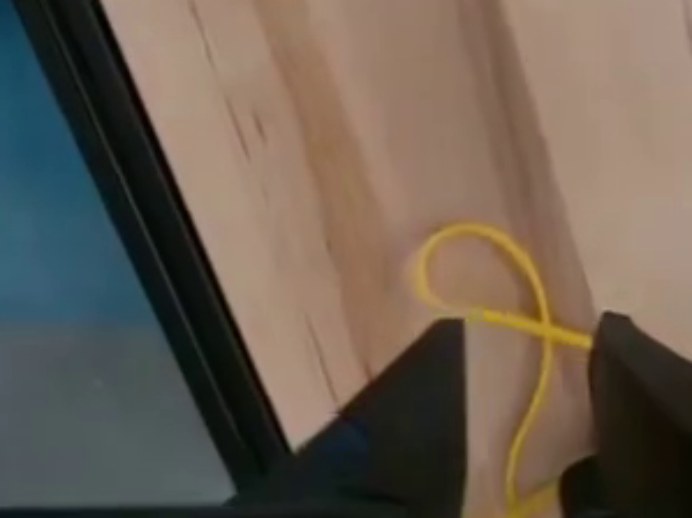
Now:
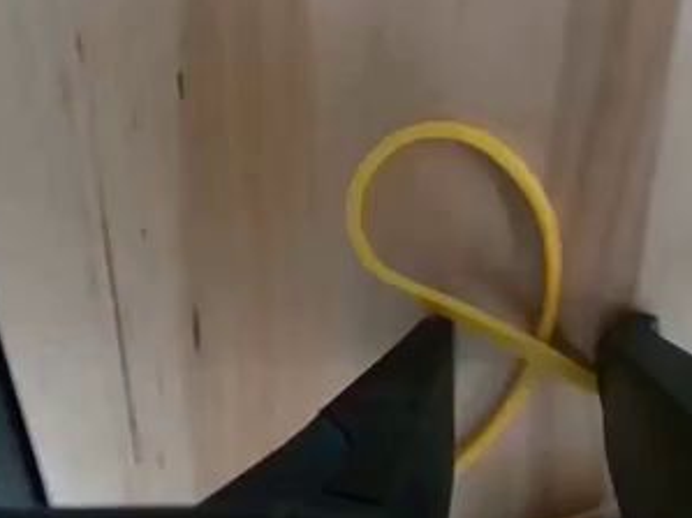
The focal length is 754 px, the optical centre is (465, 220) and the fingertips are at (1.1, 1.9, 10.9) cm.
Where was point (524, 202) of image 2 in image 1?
[509, 252]
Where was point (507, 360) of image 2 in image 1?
[531, 339]
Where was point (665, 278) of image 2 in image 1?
[597, 268]
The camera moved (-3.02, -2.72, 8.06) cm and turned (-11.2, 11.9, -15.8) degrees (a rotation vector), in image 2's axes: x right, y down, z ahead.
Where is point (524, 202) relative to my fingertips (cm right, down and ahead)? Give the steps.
Same point in image 1: (509, 252)
Lens distortion: small
Without the rotation = (509, 252) rotated by (11.2, -11.9, 15.8) degrees = (363, 94)
Disparity in x = 363 - 524 = -161 px
Pixels from centre = 363 - 465 = -102 px
Depth = (focal length * move right - pixels from centre * move ahead) / disparity = (754 * (-3.02) - (-102) * 8.06) / (-161) = (-2277.08 - (-822.12)) / (-161) = -1454.96 / (-161) = 9.0 cm
Right of the camera = (x - centre x) * depth / focal length = (524 - 465) * 9.0 / 754 = 0.7 cm
Down from the camera = (y - centre y) * depth / focal length = (202 - 220) * 9.0 / 754 = -0.2 cm
From the fingertips = (right, down, depth) - fingertips = (0.7, -0.2, 9.0) - (1.1, 1.9, 10.9) = (-0.4, -2.1, -1.9) cm
Between the fingers? no
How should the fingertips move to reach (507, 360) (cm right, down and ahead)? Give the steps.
Same point in image 1: (531, 339)
Lens distortion: small
Without the rotation = (531, 339) rotated by (11.2, -11.9, 15.8) degrees = (361, 184)
Disparity in y = 184 - 360 = -176 px
Pixels from centre = 184 - 220 = -36 px
Depth = (focal length * move down - pixels from centre * move ahead) / disparity = (754 * (-2.72) - (-36) * 8.06) / (-176) = (-2050.88 - (-290.16)) / (-176) = -1760.72 / (-176) = 10.0 cm
Right of the camera = (x - centre x) * depth / focal length = (507 - 465) * 10.0 / 754 = 0.6 cm
Down from the camera = (y - centre y) * depth / focal length = (360 - 220) * 10.0 / 754 = 1.9 cm
From the fingertips = (right, down, depth) - fingertips = (0.6, 1.9, 10.0) - (1.1, 1.9, 10.9) = (-0.5, 0.0, -0.9) cm
Between the fingers? yes
